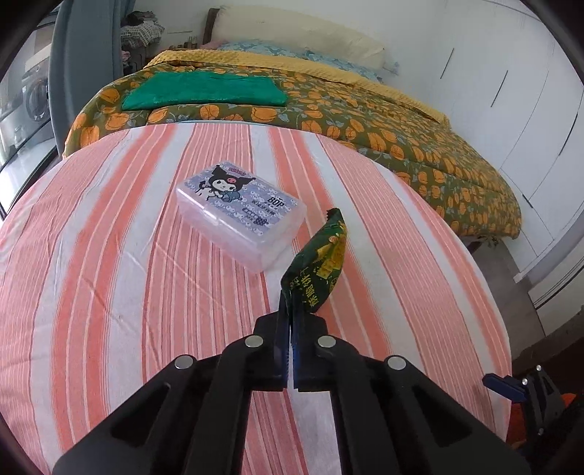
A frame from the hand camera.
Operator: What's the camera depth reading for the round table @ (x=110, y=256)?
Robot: Roughly 0.130 m from the viewpoint.
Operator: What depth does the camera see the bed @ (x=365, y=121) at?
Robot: Depth: 0.441 m.
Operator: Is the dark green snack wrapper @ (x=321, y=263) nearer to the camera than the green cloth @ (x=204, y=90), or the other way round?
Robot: Going with the dark green snack wrapper.
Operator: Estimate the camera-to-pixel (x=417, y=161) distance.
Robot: The depth is 0.455 m.
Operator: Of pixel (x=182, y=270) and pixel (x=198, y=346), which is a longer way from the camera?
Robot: It's pixel (x=182, y=270).
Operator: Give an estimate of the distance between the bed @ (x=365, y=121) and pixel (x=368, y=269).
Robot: Roughly 0.414 m.
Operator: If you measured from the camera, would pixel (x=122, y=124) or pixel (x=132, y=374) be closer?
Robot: That would be pixel (x=132, y=374).
